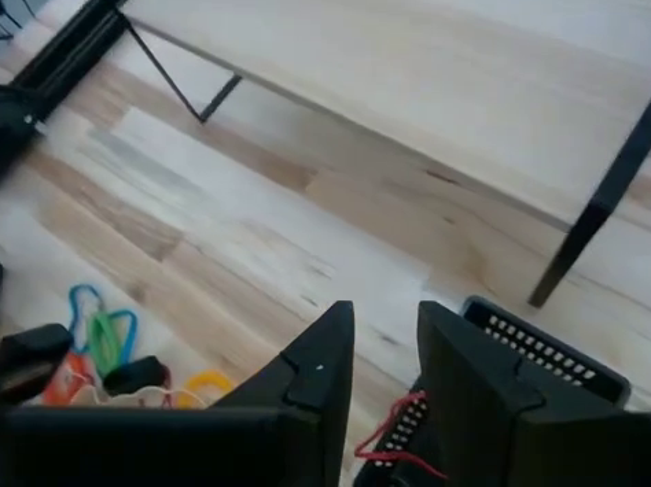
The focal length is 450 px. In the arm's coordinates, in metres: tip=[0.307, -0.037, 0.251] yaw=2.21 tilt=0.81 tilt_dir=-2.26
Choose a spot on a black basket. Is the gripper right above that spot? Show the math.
Black basket: at (408, 436)
Going straight down, the gripper lands at: (441, 401)
Error right in the image: about -0.026 m
Error up in the image: about -0.025 m
Image right, in the arm's axes = (cos(yaw), sin(yaw)) = (cos(2.21), sin(2.21)) = (-0.597, 0.803)
Image up, in the arm's axes = (-sin(yaw), cos(yaw)) = (-0.803, -0.597)
Move = error right * image right + error up * image up = -0.026 * (-0.597, 0.803) + (-0.025) * (-0.803, -0.597) = (0.036, -0.006) m
Goal = tip + move = (0.307, -0.037) + (0.036, -0.006) = (0.343, -0.043) m
Distance to move = sqrt(0.036^2 + (-0.006)^2) = 0.036 m
Lined up (within 0.02 m)? 0.036 >= 0.02, so no
